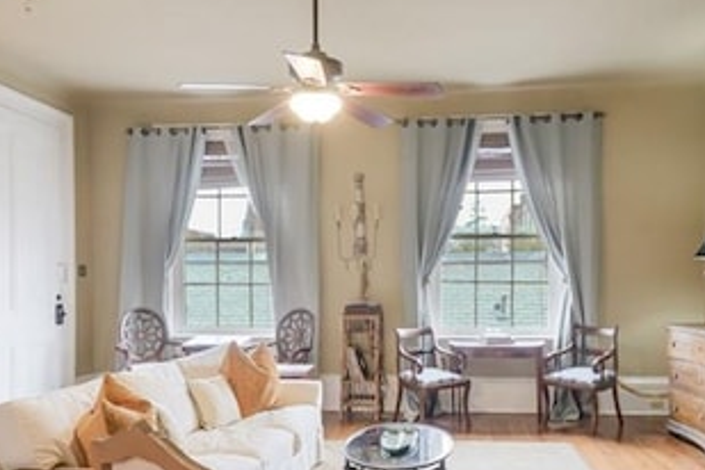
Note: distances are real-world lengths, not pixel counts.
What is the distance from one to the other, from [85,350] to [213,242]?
1.60 metres

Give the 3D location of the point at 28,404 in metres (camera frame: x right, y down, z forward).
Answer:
(-1.26, 0.66, 2.61)

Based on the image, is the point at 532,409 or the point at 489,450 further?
the point at 532,409

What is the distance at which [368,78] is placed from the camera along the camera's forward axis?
232 inches

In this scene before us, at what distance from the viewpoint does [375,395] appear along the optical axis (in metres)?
5.98

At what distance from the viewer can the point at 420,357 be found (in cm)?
592

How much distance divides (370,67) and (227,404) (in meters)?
2.99

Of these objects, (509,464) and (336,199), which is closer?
(509,464)

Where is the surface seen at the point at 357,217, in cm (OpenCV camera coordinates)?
(4, -13, 634)

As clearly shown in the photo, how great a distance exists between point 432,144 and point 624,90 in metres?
1.72

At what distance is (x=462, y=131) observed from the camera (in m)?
6.23

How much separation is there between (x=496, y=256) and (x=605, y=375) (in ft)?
4.86

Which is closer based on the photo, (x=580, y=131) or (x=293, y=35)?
(x=293, y=35)

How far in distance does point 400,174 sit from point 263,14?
88.6 inches

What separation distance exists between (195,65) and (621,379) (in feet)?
14.6

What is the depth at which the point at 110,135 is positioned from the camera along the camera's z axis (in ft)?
21.9

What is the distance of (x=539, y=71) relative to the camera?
5806 millimetres

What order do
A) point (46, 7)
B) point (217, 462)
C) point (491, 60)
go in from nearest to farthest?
point (217, 462)
point (46, 7)
point (491, 60)

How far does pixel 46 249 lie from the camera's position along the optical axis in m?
5.93

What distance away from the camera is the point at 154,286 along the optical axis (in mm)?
6389

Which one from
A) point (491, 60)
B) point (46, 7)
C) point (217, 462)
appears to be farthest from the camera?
point (491, 60)

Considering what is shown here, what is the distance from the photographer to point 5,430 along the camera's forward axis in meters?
2.51

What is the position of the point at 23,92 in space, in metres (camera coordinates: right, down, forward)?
(-2.66, -1.13, 5.70)
